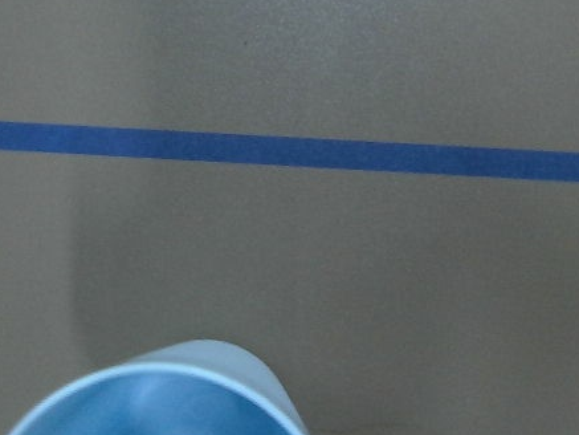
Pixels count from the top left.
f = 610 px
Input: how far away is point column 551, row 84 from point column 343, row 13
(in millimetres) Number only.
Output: 78
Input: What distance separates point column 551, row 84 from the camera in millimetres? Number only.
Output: 218
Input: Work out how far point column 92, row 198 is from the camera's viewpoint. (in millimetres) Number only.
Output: 216
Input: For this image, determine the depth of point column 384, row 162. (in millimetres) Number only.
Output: 217
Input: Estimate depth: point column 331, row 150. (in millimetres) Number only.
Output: 216
